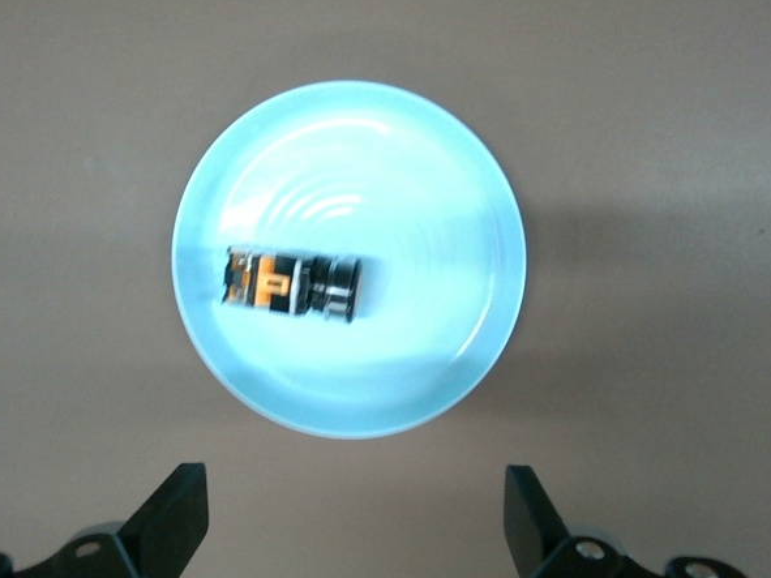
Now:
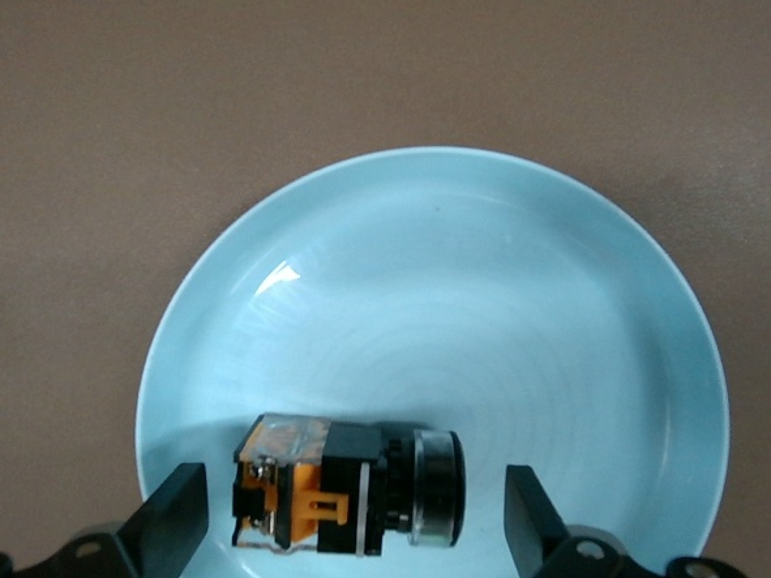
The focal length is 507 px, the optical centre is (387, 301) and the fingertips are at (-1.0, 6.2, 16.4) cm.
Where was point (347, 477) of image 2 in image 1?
[288, 267]
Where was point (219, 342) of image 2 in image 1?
[226, 196]
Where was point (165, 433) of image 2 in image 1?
[190, 246]
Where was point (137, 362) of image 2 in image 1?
[177, 201]
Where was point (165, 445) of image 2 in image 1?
[189, 253]
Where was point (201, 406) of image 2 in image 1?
[213, 234]
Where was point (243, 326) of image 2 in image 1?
[241, 188]
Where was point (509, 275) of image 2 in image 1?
[406, 168]
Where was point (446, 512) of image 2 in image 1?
[344, 296]
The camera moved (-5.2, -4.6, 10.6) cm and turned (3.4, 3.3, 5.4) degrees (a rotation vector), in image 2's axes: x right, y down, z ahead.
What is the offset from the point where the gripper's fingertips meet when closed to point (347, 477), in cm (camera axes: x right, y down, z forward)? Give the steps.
Match in image 1: (288, 267)
Lens distortion: small
Without the rotation = (288, 267) rotated by (-3.4, -3.3, -5.4) degrees = (256, 308)
Parallax in y = 308 − 477 = -169 px
Pixels from centre = 308 − 301 = 7 px
Depth = (focal length × move down − pixels from centre × move ahead) ÷ parallax = (507 × (-4.6) − 7 × 10.6) ÷ (-169) = (-2332.2 − 74.2) ÷ (-169) = -2406.4 ÷ (-169) = 14.2 cm
Right of the camera = (x − centre x) × depth ÷ focal length = (347 − 387) × 14.2 ÷ 507 = -1.1 cm
Down from the camera = (y − centre y) × depth ÷ focal length = (477 − 301) × 14.2 ÷ 507 = 4.9 cm
From the fingertips = (right, down, depth) − fingertips = (-1.1, 4.9, 14.2) − (-1.0, 6.2, 16.4) = (-0.1, -1.3, -2.2) cm
Is that point where the fingertips would close? maybe
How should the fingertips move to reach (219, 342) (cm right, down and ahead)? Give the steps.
Match in image 1: (226, 196)
Lens distortion: small
Without the rotation = (226, 196) rotated by (-3.4, -3.3, -5.4) degrees = (187, 242)
Parallax in y = 242 − 342 = -100 px
Pixels from centre = 242 − 301 = -59 px
Depth = (focal length × move down − pixels from centre × move ahead) ÷ parallax = (507 × (-4.6) − (-59) × 10.6) ÷ (-100) = (-2332.2 − (-625.4)) ÷ (-100) = -1706.8 ÷ (-100) = 17.1 cm
Right of the camera = (x − centre x) × depth ÷ focal length = (219 − 387) × 17.1 ÷ 507 = -5.7 cm
Down from the camera = (y − centre y) × depth ÷ focal length = (342 − 301) × 17.1 ÷ 507 = 1.4 cm
From the fingertips = (right, down, depth) − fingertips = (-5.7, 1.4, 17.1) − (-1.0, 6.2, 16.4) = (-4.7, -4.8, 0.7) cm
Is that point where the fingertips would close? no
